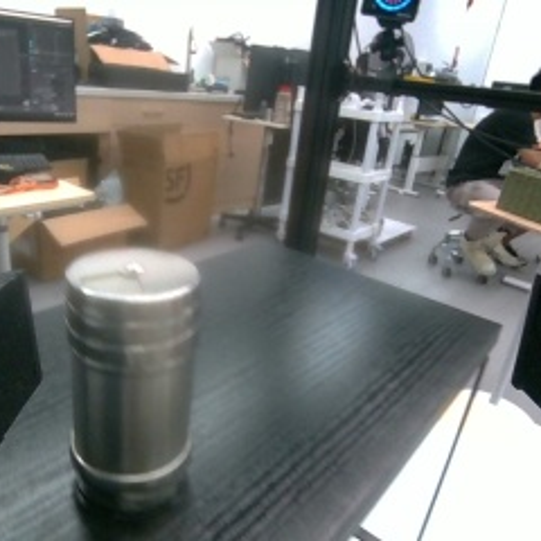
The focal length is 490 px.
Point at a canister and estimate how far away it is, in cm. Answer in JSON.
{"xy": [131, 377], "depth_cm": 14.0}
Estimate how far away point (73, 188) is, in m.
1.462
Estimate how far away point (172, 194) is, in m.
2.628
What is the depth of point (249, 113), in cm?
290.9
